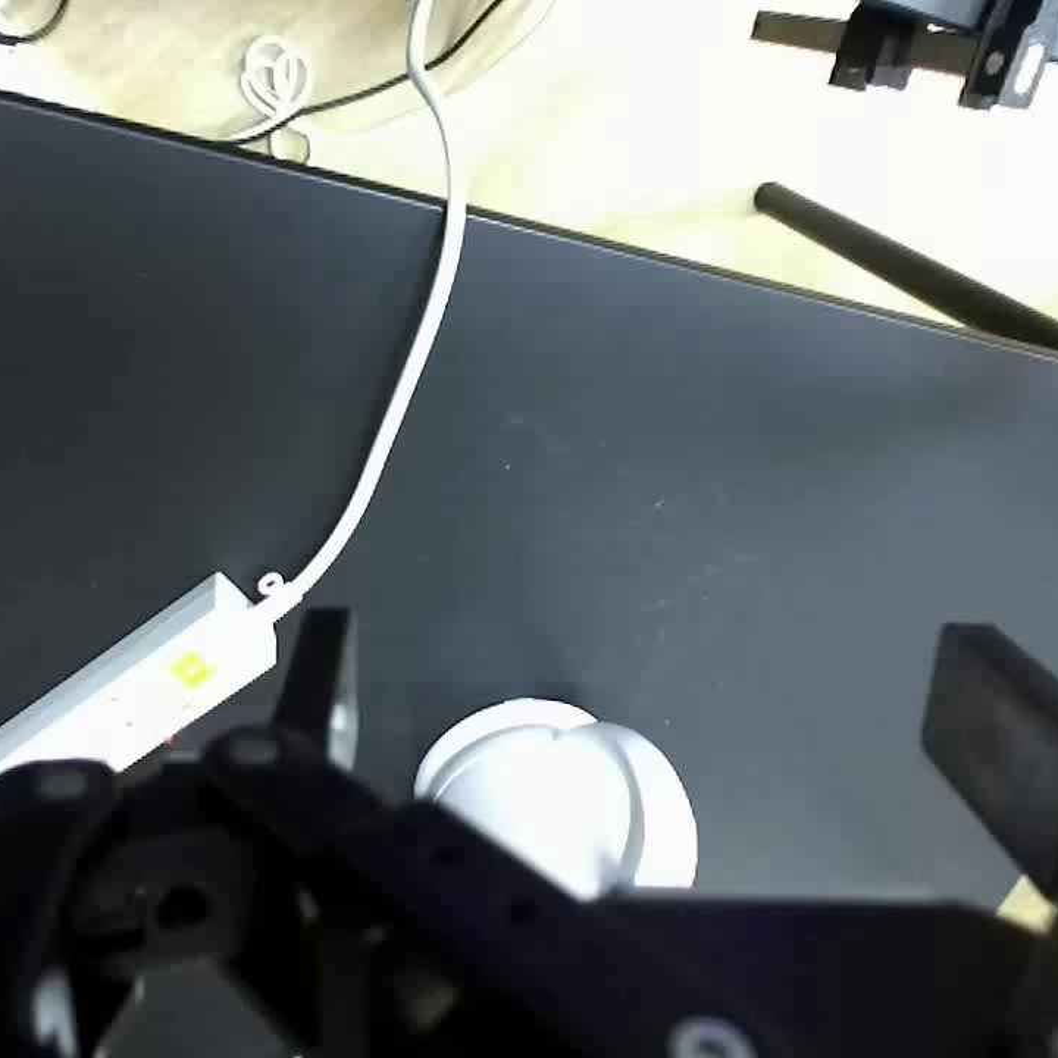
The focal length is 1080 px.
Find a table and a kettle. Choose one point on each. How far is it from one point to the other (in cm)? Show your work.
Table: pixel (751, 484), depth ≈ 63.9 cm
Kettle: pixel (537, 803), depth ≈ 63.2 cm
Offset in the image plane ≈ 22.7 cm
Depth offset = 63.9 − 63.2 = 0.7 cm
Total distance = √(offset in the image plane² + depth offset²) = √(22.7² + 0.7²) = 22.7 cm
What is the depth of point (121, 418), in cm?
54.7
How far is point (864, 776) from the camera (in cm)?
78.8
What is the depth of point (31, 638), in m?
0.60
